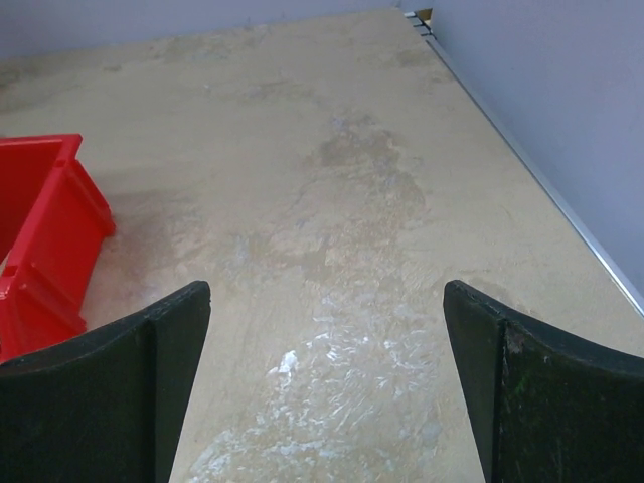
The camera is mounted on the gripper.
- How much further along its pointing direction must the tool tip go to reach the level of the red bin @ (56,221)?
A. 92 mm B. 45 mm
- A
- quick check: the red bin left or right of the tool tip
A. left B. right
- A
